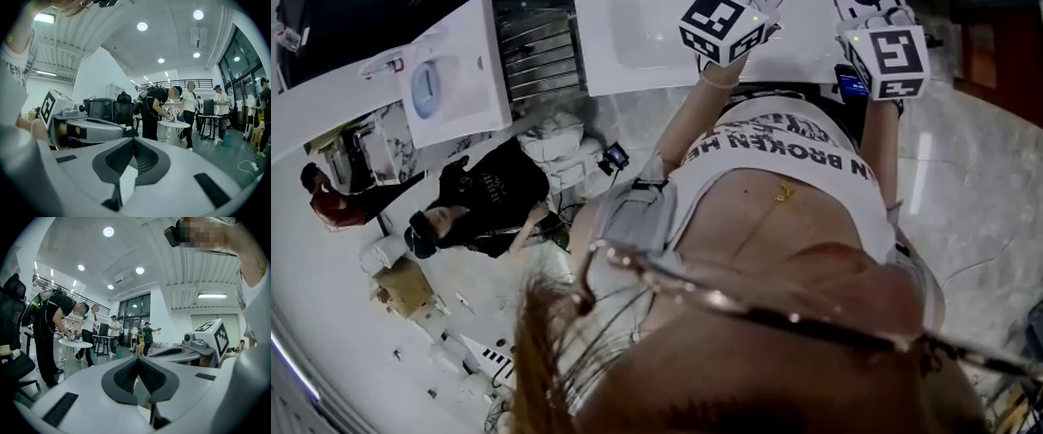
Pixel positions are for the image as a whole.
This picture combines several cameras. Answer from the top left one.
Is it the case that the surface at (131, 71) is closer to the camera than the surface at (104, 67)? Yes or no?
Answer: no
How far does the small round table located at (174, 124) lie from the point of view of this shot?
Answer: I'd say 0.86 meters.
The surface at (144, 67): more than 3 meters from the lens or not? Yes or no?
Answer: yes
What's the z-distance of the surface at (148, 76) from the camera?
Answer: Somewhere near 7.32 meters.
